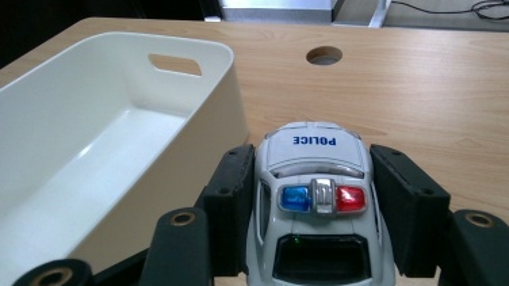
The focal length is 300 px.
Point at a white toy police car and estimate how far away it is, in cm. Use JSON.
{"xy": [320, 259], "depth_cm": 7.6}
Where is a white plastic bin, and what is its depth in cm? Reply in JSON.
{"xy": [121, 128], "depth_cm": 35.2}
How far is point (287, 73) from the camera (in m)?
0.387
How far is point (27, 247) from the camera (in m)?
0.259
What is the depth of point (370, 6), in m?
1.813
